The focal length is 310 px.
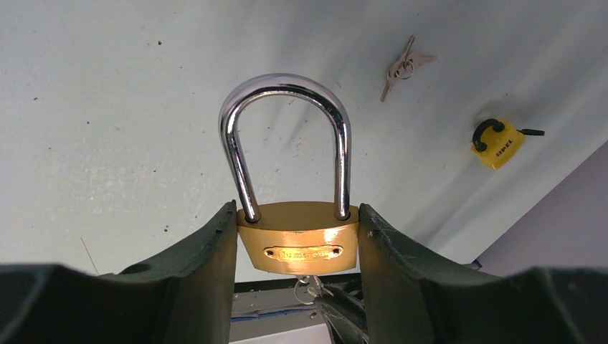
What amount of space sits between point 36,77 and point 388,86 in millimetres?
219

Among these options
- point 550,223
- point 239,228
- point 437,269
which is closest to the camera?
point 437,269

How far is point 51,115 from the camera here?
163 mm

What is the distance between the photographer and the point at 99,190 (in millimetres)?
202

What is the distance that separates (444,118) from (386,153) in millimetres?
66

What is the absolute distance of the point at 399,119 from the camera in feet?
0.90

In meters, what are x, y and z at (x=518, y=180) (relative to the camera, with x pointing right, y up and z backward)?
(0.326, -0.013, -0.471)

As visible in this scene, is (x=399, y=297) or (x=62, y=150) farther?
(x=62, y=150)

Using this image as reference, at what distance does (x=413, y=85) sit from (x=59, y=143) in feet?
0.81

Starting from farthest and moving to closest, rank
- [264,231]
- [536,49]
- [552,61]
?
[552,61]
[536,49]
[264,231]

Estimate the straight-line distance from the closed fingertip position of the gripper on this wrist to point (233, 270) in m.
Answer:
0.05

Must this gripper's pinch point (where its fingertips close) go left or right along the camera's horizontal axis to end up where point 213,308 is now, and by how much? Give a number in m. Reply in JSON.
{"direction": "left", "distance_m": 0.025}

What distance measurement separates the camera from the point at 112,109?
173 mm

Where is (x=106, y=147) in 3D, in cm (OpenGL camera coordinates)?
(-12.1, 1.5, -18.6)

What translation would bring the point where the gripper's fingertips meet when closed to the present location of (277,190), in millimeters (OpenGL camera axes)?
(-24, 3, -123)

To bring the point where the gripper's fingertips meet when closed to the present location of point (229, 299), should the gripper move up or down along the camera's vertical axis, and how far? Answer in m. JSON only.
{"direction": "down", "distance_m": 0.025}

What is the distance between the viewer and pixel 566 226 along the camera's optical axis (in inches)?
22.61

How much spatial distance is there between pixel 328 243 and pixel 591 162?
2.158 feet

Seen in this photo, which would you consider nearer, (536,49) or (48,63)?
(48,63)

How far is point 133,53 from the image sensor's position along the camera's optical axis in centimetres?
15.9

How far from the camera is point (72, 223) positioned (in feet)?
0.69

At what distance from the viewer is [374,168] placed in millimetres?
306

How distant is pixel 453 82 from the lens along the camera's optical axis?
0.889 ft

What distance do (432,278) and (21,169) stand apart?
0.723 feet

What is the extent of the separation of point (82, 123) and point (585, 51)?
1.488ft

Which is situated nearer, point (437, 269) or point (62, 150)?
point (437, 269)

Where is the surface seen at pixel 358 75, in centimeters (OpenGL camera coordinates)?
(3.8, 7.1, -22.5)
